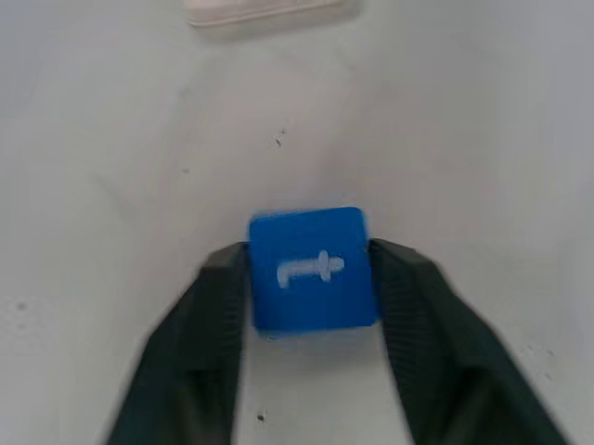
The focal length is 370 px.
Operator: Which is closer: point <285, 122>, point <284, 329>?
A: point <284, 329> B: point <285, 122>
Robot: A
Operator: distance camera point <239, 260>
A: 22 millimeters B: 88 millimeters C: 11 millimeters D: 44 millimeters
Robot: B
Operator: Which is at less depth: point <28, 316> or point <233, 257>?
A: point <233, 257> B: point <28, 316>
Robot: A
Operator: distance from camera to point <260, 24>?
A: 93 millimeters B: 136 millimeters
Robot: B
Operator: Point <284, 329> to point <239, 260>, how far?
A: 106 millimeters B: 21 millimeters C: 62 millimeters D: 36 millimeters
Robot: B
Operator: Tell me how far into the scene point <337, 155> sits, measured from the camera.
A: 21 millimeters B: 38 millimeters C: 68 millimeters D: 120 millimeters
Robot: D
